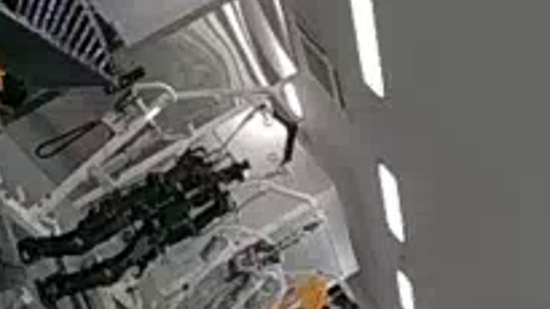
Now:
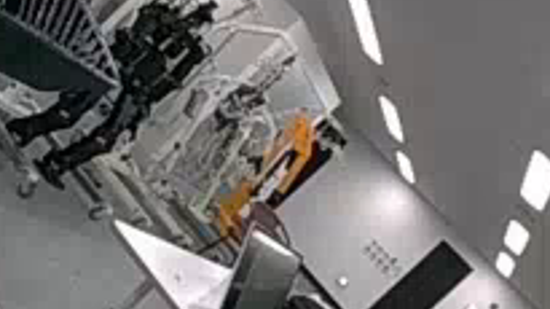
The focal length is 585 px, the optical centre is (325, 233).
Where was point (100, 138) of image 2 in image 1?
[107, 270]
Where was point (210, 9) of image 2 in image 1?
[243, 168]
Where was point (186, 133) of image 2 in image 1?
[197, 275]
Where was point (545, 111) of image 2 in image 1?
out of view
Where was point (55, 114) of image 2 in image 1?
[70, 240]
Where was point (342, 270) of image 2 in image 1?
out of view
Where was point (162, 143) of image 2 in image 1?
[171, 281]
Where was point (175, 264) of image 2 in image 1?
out of view
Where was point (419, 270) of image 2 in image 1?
out of view
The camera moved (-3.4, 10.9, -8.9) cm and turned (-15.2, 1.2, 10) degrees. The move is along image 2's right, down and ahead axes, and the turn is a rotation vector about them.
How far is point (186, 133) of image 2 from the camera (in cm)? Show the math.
Same point in image 1: (197, 275)
Lens distortion: small
With the camera's turn undone = (197, 275) rotated by (15.2, -1.2, -10) degrees = (178, 142)
Shift in y = 142 - 133 = 9 px, too small to triangulate
Estimated depth: about 515.4 cm
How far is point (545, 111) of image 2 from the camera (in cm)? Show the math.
Same point in image 1: out of view, so can't triangulate
Estimated depth: about 413.1 cm
